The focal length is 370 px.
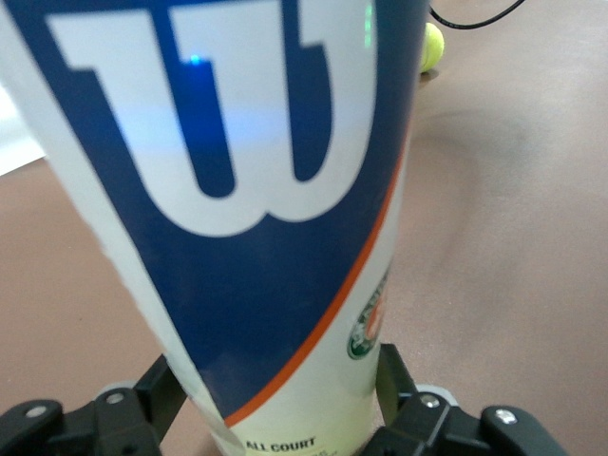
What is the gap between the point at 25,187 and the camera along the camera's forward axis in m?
0.37

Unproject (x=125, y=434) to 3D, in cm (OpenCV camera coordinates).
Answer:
(-4.3, 4.9, 8.8)

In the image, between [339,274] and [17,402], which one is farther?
[17,402]

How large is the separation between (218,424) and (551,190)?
1.097 feet

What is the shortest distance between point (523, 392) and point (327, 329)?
164 millimetres

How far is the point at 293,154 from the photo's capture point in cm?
5.8

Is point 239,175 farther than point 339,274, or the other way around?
point 339,274

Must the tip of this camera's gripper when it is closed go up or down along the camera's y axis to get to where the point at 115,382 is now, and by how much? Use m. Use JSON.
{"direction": "down", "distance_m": 0.024}

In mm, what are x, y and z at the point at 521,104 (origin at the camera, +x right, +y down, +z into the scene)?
(266, -158, 454)

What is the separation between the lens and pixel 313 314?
0.08m

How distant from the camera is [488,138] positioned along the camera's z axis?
396mm

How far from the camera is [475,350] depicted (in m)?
0.21

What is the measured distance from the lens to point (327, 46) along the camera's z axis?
5.2cm

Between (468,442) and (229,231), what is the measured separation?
8.9 centimetres

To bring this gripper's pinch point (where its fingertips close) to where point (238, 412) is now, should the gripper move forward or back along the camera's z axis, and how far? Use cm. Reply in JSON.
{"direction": "back", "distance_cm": 6.3}

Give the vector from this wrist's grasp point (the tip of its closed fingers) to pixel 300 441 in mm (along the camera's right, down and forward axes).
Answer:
(8, 3, -49)

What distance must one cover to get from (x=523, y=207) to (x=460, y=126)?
15.0 centimetres

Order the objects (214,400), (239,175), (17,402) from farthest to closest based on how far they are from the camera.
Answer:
(17,402), (214,400), (239,175)

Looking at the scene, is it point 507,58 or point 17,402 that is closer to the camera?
point 17,402

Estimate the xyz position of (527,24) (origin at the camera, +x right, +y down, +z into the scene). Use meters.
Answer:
(0.435, -0.410, 0.719)

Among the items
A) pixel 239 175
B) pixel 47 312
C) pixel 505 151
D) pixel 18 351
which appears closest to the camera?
pixel 239 175

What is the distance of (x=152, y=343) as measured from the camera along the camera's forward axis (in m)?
0.23

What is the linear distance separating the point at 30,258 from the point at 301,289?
0.31 meters

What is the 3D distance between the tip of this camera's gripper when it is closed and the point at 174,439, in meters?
0.07

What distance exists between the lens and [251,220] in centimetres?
6.2

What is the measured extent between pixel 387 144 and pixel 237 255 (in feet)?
0.11

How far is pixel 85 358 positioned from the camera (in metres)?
0.22
